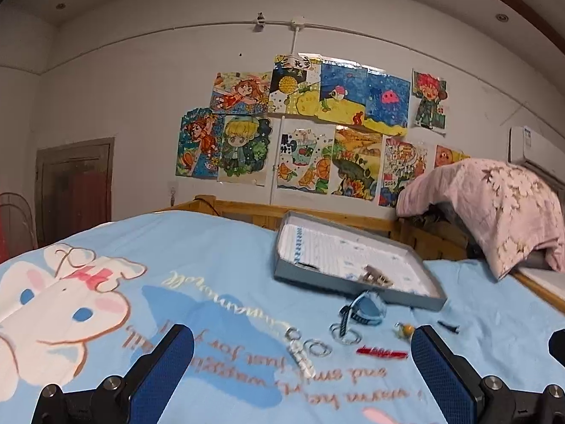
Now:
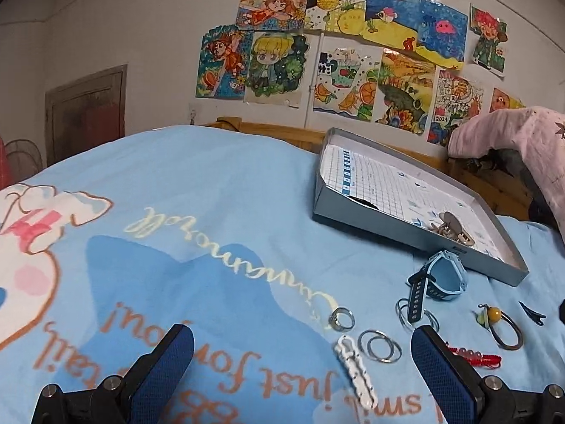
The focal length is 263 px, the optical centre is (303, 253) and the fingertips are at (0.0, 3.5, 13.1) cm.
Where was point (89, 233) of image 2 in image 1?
[139, 284]
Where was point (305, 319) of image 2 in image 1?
[270, 333]
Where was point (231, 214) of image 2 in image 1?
[220, 277]
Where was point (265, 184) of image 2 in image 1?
[241, 258]
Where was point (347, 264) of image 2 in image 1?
[296, 306]
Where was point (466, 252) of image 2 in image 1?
[385, 291]
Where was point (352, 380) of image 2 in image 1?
[298, 363]
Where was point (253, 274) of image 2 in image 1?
[238, 311]
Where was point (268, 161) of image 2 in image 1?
[241, 240]
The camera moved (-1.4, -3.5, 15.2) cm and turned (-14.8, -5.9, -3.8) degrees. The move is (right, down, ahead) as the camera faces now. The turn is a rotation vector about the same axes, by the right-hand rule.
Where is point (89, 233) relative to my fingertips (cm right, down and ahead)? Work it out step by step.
In image 1: (139, 284)
Lens distortion: too large to triangulate
Estimated depth ≈ 15.3 cm
Right of the camera ≈ -16.7 cm
Down from the camera ≈ -1.5 cm
From the fingertips = (right, down, depth) − fingertips = (-16.7, -1.5, 15.3) − (0.0, 3.5, 13.1) = (-16.7, -5.0, 2.2) cm
Between the fingers? no
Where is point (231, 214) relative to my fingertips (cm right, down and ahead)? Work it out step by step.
In image 1: (220, 277)
Lens distortion: too large to triangulate
Estimated depth ≈ 24.1 cm
Right of the camera ≈ -6.9 cm
Down from the camera ≈ -3.7 cm
From the fingertips = (right, down, depth) − fingertips = (-6.9, -3.7, 24.1) − (0.0, 3.5, 13.1) = (-6.9, -7.2, 11.0) cm
Between the fingers? no
